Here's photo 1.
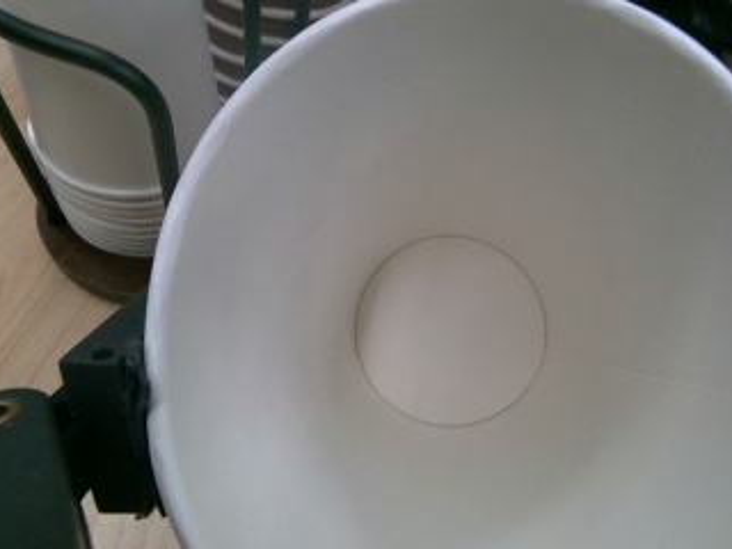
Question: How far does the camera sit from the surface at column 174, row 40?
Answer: 0.163 m

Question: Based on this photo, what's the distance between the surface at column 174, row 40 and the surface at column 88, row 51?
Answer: 0.039 m

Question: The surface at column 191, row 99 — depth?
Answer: 0.184 m

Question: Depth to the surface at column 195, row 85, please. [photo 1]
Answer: 0.183 m

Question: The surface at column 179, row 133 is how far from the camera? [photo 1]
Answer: 0.186 m

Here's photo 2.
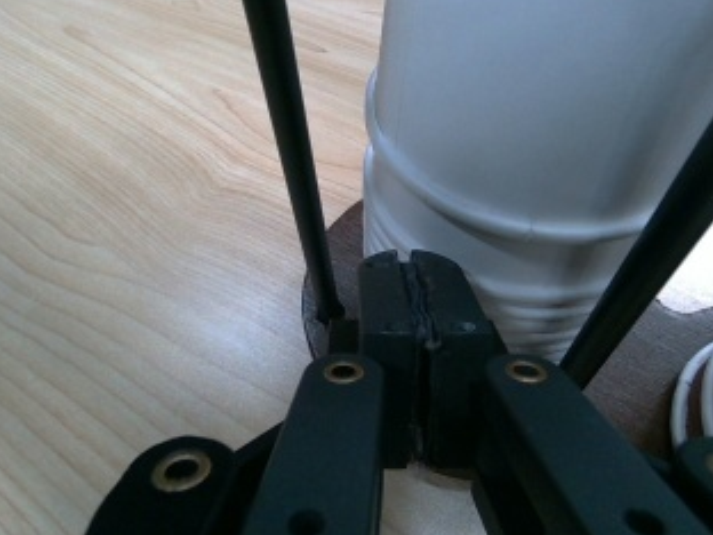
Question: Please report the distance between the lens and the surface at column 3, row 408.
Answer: 0.148 m

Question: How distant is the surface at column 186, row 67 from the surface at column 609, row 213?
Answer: 0.242 m

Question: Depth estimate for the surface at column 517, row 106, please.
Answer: 0.065 m

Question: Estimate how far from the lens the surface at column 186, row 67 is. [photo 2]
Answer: 0.257 m

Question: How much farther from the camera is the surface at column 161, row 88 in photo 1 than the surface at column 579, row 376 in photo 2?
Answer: 0.090 m

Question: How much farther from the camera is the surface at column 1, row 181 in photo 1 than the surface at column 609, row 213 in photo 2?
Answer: 0.178 m

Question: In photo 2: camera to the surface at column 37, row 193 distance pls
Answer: 0.203 m

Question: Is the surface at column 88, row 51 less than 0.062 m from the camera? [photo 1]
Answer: no

